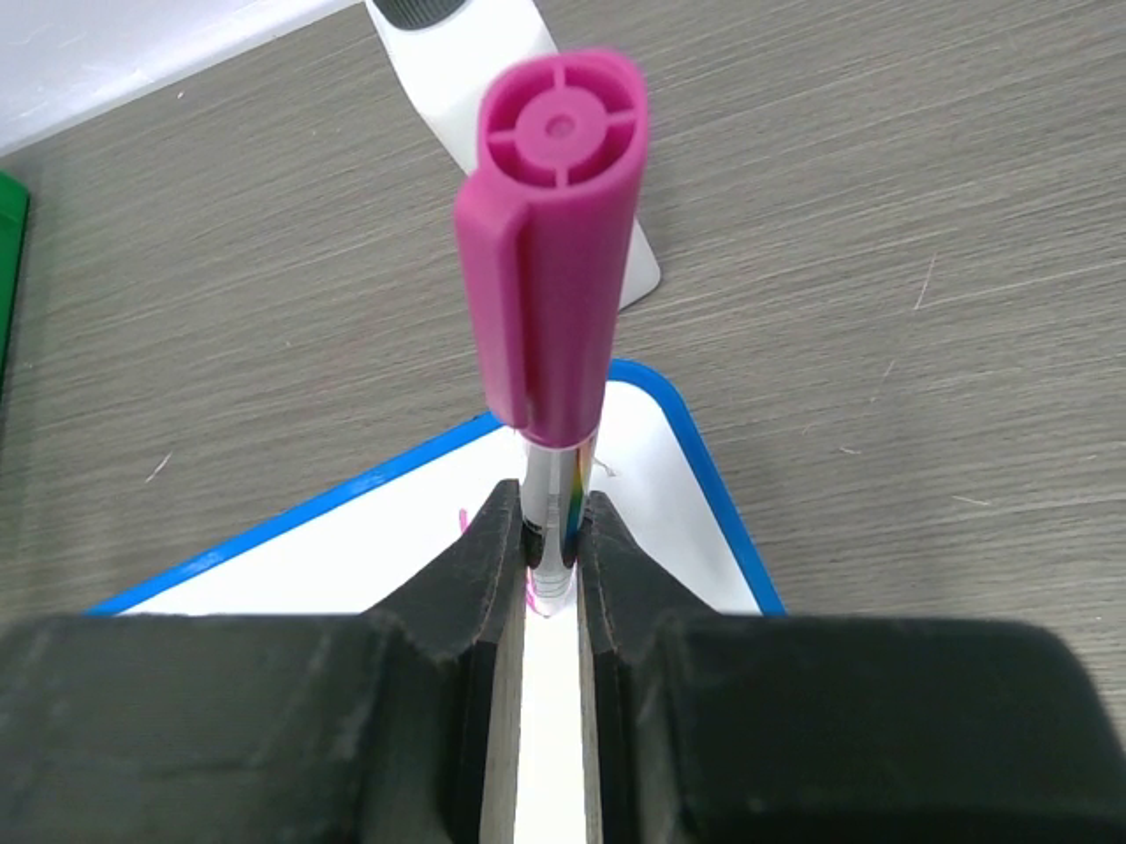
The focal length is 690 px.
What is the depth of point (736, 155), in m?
0.343
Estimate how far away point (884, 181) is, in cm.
31.2
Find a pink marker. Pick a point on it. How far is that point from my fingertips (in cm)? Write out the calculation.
Where the fingertips would meet: pixel (552, 504), depth ~ 14.9 cm
Pink marker: pixel (546, 210), depth ~ 5.1 cm
Forward = object depth - fingertip depth = 5.1 - 14.9 = -9.8 cm
Right of the fingertips ~ 0.1 cm
Down from the fingertips ~ -3.3 cm
Straight-line distance = sqrt(forward**2 + right**2 + down**2) = sqrt((-9.8)**2 + 0.1**2 + (-3.3)**2) = 10.3 cm
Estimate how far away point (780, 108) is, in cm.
34.3
